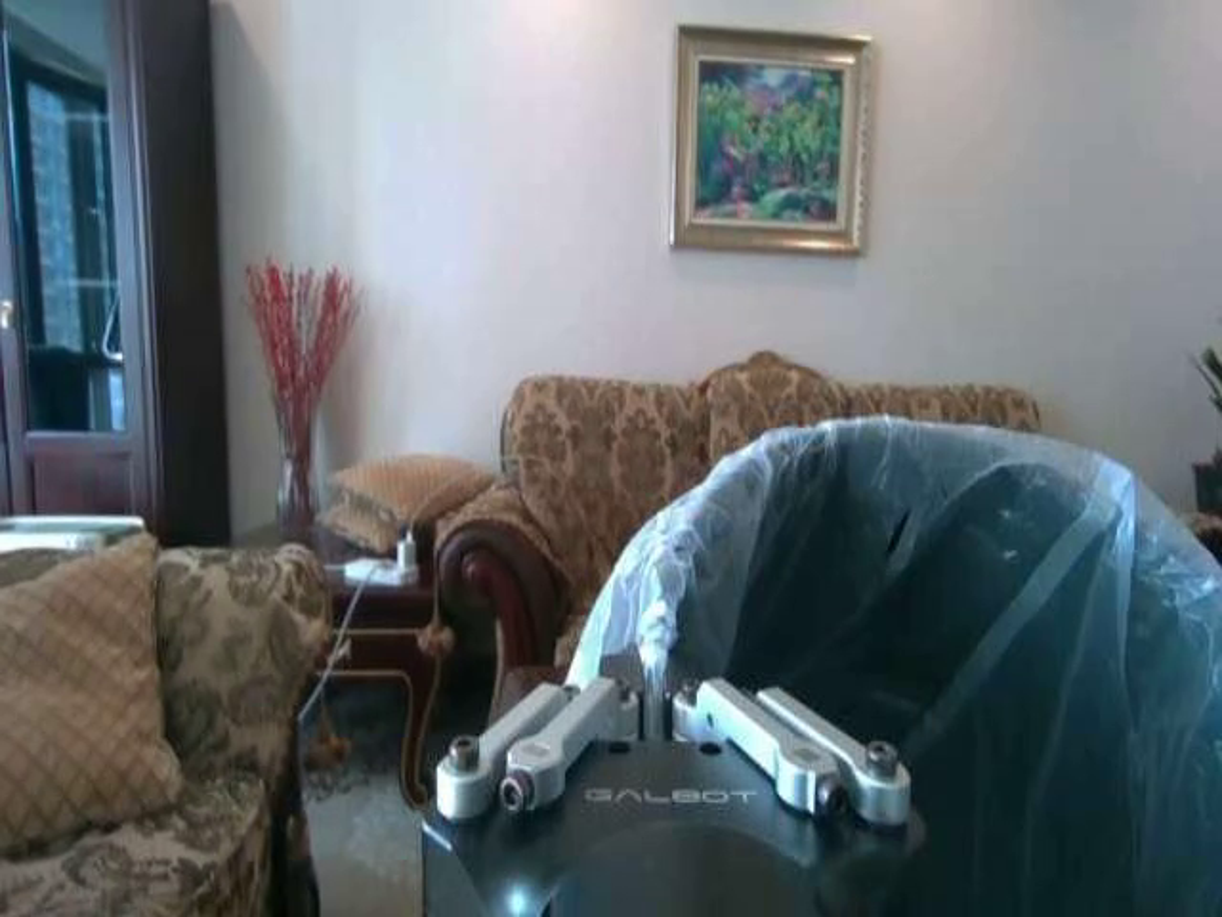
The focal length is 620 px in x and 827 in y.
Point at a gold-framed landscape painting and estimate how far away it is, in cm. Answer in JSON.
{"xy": [774, 104], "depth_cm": 256.8}
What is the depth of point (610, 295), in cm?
259.5
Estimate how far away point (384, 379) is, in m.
2.549
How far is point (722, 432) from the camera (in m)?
2.337
